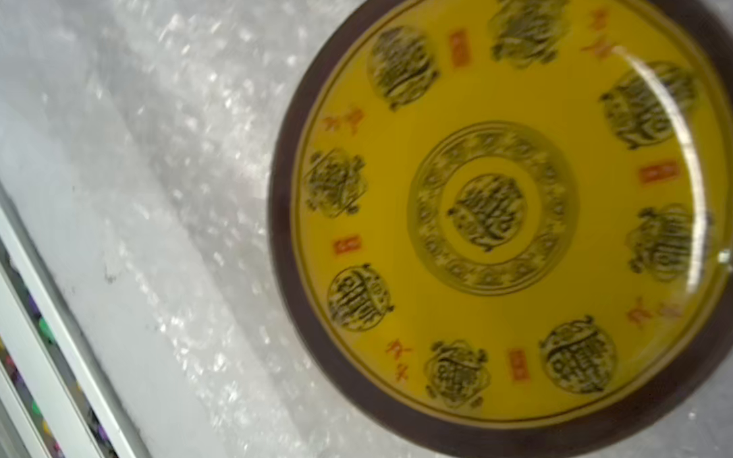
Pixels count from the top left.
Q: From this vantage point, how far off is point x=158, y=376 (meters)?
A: ~0.198 metres.
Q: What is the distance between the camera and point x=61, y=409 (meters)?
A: ~0.213 metres.
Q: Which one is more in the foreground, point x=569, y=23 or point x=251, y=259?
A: Point x=569, y=23.
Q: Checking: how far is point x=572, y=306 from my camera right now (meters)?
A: ~0.159 metres.
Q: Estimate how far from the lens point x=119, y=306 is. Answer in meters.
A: ~0.202 metres.
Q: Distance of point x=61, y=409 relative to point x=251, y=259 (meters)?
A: ~0.131 metres.
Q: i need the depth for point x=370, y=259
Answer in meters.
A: ~0.171 metres.
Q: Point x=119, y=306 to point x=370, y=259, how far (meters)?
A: ~0.122 metres.
